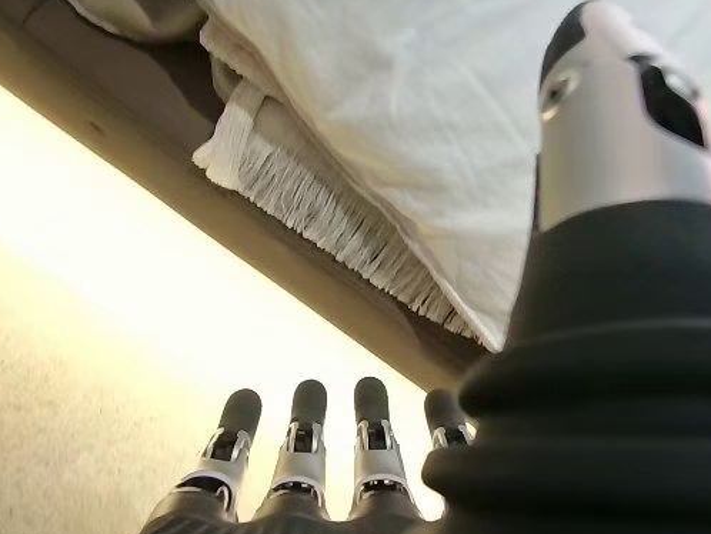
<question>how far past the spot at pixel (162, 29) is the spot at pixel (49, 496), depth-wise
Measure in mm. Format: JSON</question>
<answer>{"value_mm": 45}</answer>
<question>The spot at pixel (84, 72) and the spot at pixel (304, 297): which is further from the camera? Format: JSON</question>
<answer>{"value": "spot at pixel (304, 297)"}</answer>
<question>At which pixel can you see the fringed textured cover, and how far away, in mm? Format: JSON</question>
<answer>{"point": [316, 203], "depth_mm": 266}</answer>
